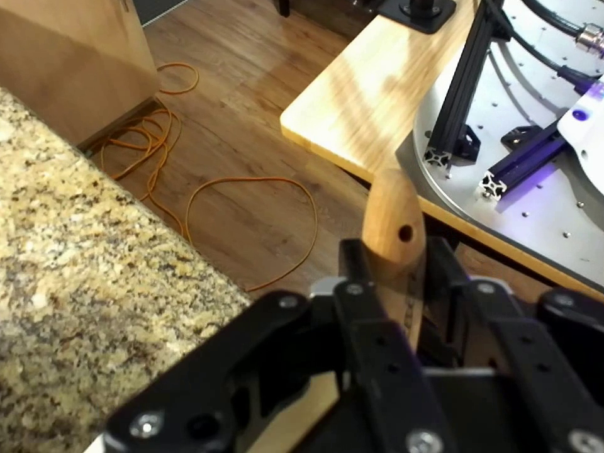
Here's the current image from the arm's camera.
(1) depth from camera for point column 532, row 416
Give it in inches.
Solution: Approximately 3.0 in.
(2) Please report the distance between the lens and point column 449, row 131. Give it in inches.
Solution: Around 18.0 in.
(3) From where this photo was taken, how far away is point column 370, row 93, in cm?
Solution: I'd say 53.1 cm.
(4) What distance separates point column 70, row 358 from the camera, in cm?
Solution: Roughly 41.0 cm from the viewpoint.
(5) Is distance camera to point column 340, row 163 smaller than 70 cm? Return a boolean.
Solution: true
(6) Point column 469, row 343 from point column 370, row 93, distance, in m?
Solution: Close to 0.451 m.
